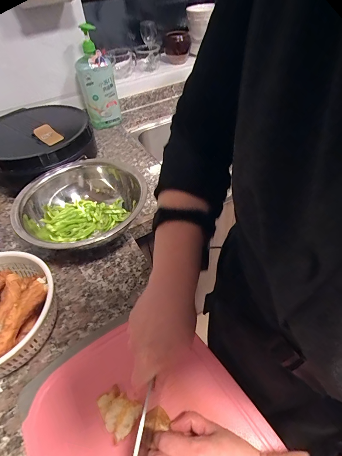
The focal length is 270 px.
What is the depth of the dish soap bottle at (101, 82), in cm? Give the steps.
Opposite edges: (84, 22), (105, 128)
Real span ≈ 35.7 cm
Span in pixels = √((105 − 84)² + (128 − 22)²) = 108 px
Depth = focal length × real span ÷ span in pixels = 270 × 35.7 ÷ 108 = 89.2 cm
